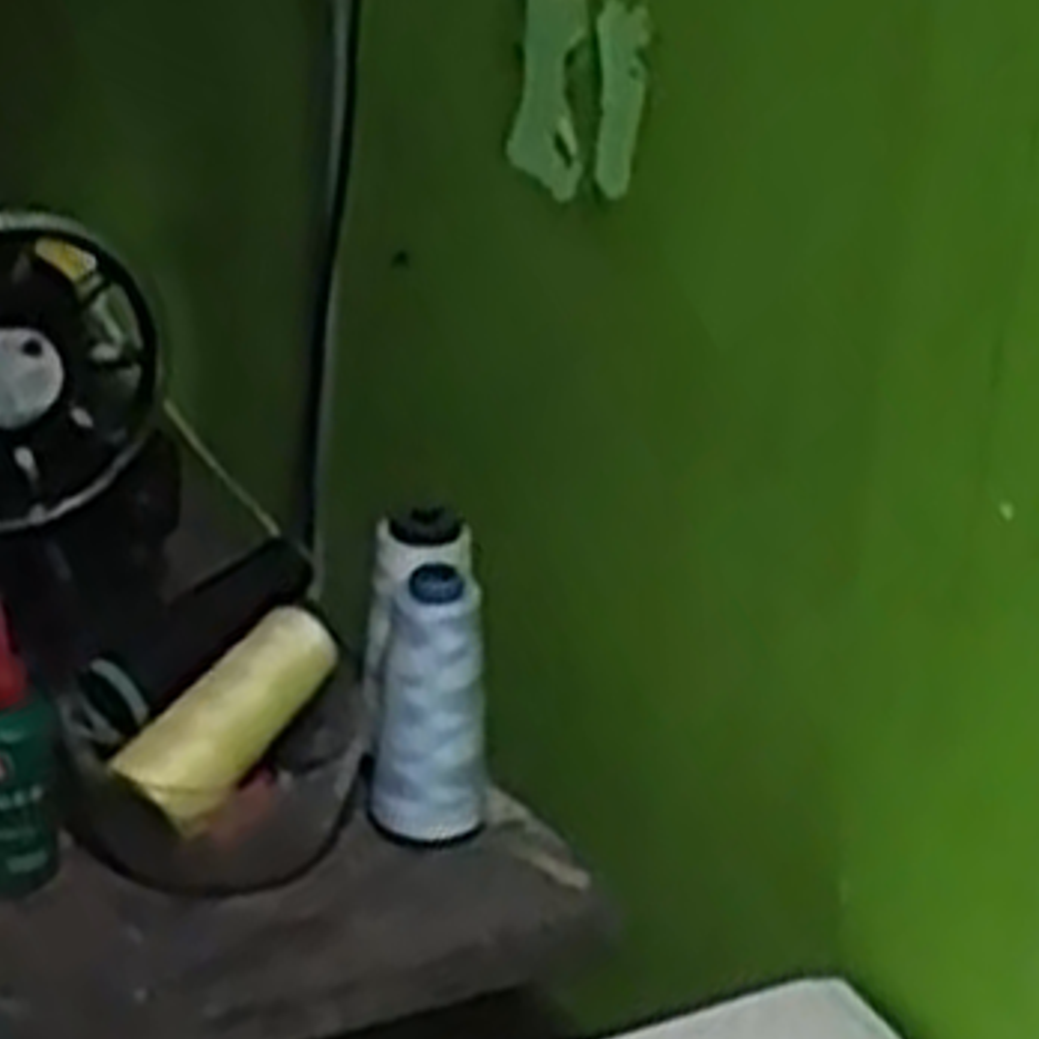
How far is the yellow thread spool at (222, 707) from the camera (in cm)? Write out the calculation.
Edges: (146, 800), (331, 632)
Physical span ≈ 10.0 cm
Span in the image = sqrt((331 - 146)^2 + (800 - 632)^2) = 250 px
Focal length ≈ 2360 px
Distance from the camera = focal length * physical span / span in the image = 2360 * 10.0 / 250 = 94.4 cm
